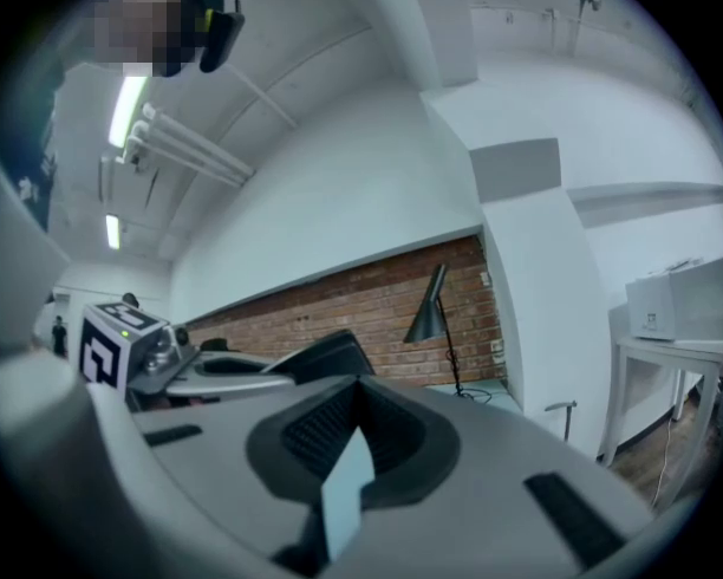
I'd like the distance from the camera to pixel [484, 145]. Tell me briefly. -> Roughly 42.8 cm.
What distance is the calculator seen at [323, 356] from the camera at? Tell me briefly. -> About 15.2 cm from the camera.
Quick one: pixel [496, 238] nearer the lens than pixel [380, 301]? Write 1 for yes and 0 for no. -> 1
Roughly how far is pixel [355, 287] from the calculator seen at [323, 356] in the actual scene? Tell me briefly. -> Close to 81.4 cm.
